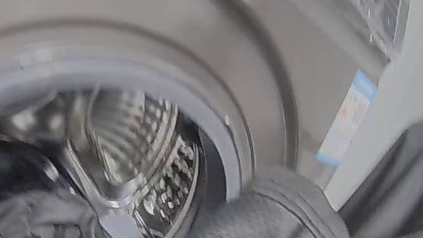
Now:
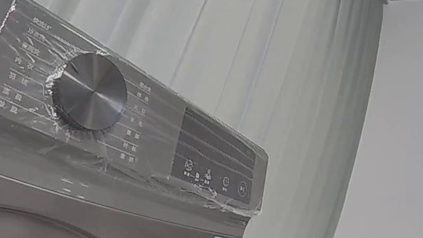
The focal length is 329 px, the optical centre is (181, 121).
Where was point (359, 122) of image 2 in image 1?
out of view
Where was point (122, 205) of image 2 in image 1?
out of view
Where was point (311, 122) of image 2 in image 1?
[413, 24]
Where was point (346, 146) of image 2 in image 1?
out of view
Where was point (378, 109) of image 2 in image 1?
out of view
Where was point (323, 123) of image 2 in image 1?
out of view
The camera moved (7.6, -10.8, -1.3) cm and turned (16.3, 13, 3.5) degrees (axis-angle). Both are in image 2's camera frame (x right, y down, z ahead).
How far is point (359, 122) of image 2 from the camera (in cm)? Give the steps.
In image 1: out of view, so can't triangulate
Estimated depth ≈ 229.3 cm
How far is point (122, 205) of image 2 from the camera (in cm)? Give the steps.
In image 1: out of view, so can't triangulate
Estimated depth ≈ 29.5 cm
